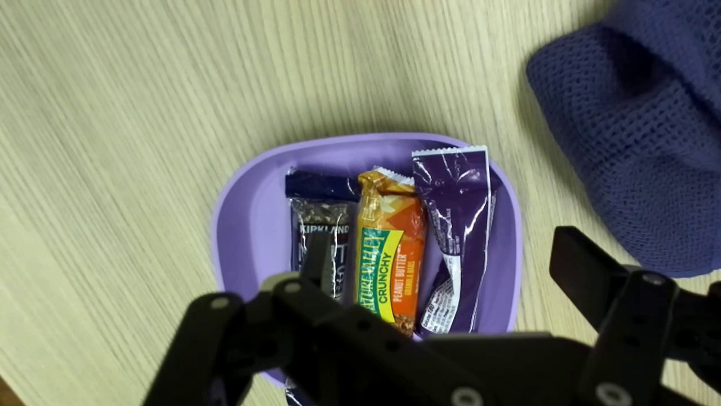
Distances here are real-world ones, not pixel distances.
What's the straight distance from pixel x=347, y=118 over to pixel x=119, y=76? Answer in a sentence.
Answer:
The 3D distance between pixel x=347, y=118 and pixel x=119, y=76 comes to 5.2 inches.
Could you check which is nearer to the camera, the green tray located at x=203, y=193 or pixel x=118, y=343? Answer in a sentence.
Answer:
I can't answer that: there isn't a green tray in the photo.
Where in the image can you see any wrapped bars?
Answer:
x=388, y=254
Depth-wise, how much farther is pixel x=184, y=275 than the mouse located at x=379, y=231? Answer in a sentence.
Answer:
I can't answer that: there isn't a mouse in the photo.
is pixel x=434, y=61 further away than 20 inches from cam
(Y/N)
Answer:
N
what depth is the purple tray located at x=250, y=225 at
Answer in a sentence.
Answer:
The distance from the camera to the purple tray located at x=250, y=225 is 10.6 inches.
